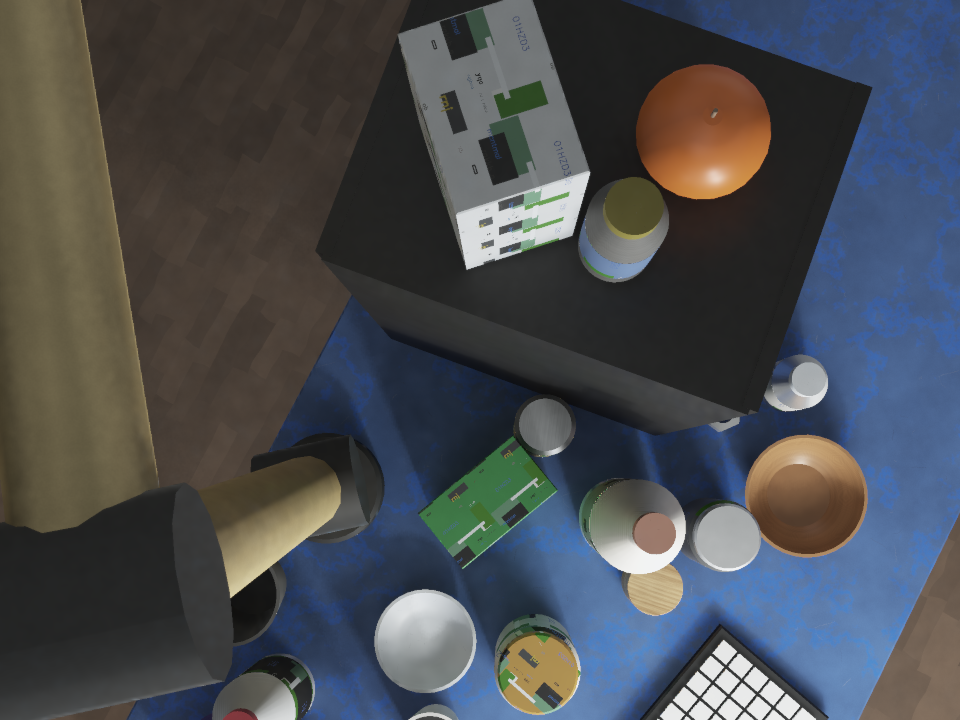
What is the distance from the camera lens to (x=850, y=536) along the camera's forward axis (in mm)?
1181

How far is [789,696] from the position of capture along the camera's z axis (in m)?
1.191

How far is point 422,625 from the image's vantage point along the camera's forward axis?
3.980 feet

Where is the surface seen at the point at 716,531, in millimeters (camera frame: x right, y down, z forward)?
(202, 147, 1096)

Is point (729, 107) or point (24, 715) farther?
point (729, 107)

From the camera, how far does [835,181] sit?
768mm

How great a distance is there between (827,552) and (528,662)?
303 millimetres

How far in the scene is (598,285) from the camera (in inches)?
30.15

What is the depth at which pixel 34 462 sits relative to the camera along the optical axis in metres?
0.491

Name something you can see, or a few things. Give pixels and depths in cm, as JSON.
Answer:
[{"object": "jar", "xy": [720, 534], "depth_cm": 109.6}, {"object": "cylinder", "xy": [654, 590], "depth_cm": 115.3}]

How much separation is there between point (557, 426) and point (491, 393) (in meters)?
0.151

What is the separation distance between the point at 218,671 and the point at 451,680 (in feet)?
2.365

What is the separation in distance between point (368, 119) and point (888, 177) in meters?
0.660

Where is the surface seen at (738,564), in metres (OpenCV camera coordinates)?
(0.221, 0.175, 1.093)

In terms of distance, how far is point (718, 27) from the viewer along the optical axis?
1.261 meters

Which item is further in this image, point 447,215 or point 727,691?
point 727,691

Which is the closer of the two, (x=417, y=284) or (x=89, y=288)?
(x=89, y=288)

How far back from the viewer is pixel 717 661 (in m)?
1.195
